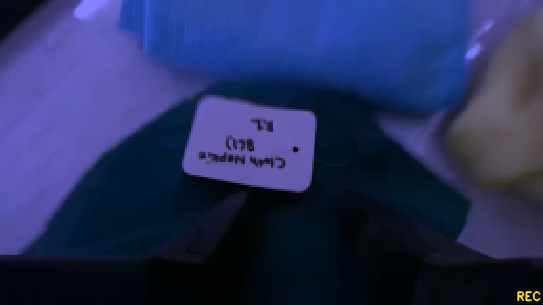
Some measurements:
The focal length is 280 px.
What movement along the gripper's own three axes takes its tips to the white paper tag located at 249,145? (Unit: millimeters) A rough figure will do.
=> left: 19 mm, up: 25 mm, back: 2 mm
